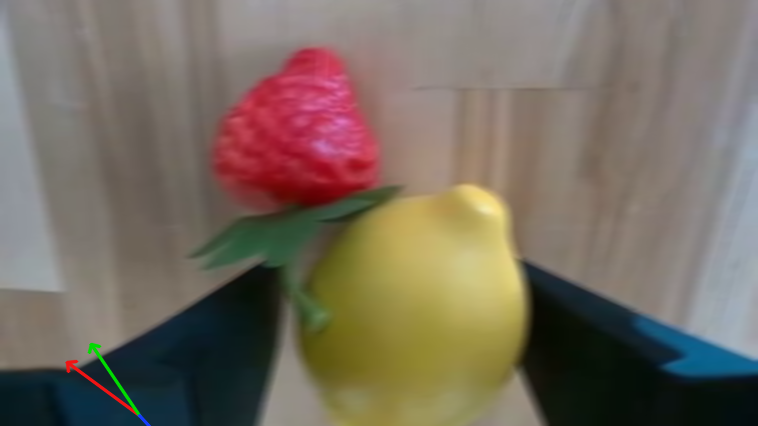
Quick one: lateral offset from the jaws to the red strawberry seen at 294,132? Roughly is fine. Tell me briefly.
Best guess: 20 mm to the left.

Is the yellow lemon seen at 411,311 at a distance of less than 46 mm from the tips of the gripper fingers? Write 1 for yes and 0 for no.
1

